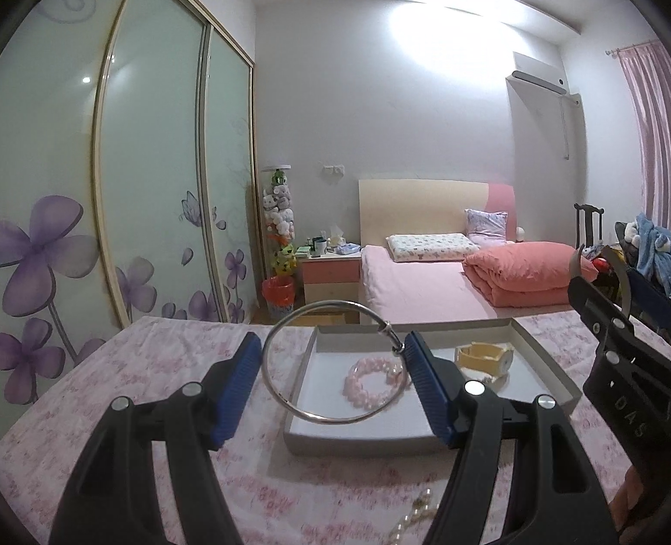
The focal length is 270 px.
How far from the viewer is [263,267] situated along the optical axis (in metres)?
2.34

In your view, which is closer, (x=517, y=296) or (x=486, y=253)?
(x=517, y=296)

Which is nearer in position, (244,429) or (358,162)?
(244,429)

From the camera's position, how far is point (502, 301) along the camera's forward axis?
109.1 centimetres

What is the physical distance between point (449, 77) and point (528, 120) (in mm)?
932

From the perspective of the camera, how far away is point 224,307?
1589 mm

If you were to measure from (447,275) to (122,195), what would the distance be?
1.73 metres

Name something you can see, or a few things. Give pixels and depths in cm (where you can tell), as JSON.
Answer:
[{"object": "pearl strand", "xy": [414, 517]}, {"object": "thin silver bangle", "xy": [330, 417]}, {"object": "tray", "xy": [356, 443], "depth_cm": 19.7}, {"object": "bench", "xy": [118, 378], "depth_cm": 28.6}]

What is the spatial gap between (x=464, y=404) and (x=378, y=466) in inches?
7.37

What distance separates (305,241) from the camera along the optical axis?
231.9 centimetres

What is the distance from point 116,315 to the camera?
70.3cm

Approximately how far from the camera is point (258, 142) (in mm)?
2086

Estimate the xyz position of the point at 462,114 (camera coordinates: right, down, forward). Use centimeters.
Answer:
(115.7, -143.3, 189.9)

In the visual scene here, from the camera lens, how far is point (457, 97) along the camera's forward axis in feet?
6.08

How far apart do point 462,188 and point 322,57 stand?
68.29 inches

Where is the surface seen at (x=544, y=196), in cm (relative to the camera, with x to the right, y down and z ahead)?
(215.1, -77.3, 202.7)

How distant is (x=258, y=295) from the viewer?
2255 millimetres

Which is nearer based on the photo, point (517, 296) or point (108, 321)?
point (108, 321)
